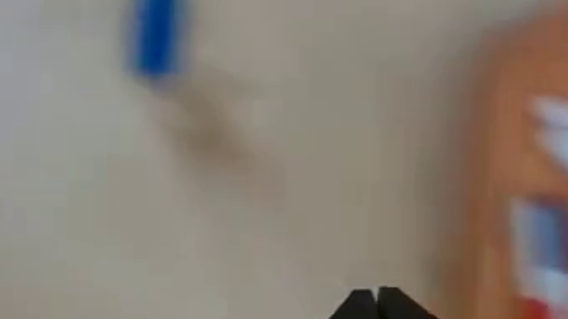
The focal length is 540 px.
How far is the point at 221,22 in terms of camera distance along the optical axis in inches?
8.75

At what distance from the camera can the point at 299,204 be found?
23.5 centimetres

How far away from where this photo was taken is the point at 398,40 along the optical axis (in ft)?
0.785

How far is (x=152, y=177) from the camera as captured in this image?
0.221 meters

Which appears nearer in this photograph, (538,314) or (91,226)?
(91,226)

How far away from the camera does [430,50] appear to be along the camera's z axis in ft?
0.797

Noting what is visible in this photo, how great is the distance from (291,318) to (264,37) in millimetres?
121

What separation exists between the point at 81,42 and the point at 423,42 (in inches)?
5.54

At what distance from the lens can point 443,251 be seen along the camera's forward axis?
0.252m

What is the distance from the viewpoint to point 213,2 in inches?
8.71

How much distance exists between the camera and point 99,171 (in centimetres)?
21.6

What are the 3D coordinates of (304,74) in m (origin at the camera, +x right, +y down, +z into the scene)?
(0.009, -0.035, 0.231)

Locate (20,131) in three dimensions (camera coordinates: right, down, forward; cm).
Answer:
(-9.8, -1.0, 20.9)

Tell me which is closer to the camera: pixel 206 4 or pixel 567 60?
pixel 206 4

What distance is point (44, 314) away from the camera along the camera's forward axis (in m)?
0.215

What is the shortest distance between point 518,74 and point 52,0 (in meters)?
0.199

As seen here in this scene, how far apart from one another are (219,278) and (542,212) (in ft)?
0.514

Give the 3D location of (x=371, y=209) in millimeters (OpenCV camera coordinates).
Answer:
(40, 23, 242)

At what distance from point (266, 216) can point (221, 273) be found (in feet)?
0.102

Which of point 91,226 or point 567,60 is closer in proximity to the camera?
point 91,226

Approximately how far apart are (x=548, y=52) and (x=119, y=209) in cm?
20.4
